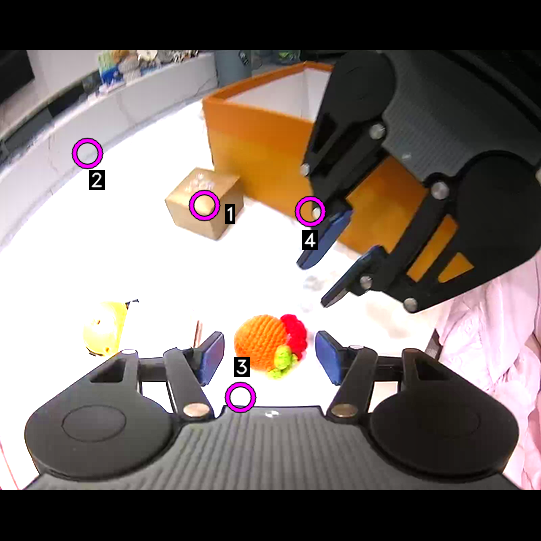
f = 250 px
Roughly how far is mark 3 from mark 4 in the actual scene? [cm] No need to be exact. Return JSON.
{"result_cm": 16}
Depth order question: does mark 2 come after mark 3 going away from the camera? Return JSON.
{"result": true}
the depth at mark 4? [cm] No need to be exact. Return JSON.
{"result_cm": 21}
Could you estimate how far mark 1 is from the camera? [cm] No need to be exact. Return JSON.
{"result_cm": 19}
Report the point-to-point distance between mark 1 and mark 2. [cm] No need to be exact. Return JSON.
{"result_cm": 152}
